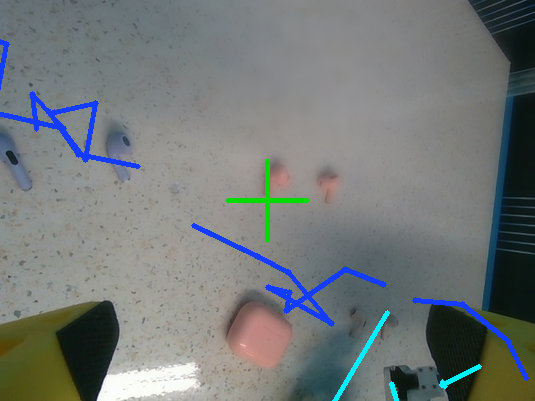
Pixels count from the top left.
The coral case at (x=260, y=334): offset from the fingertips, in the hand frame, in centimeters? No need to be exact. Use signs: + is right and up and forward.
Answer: (-1, -14, +12)
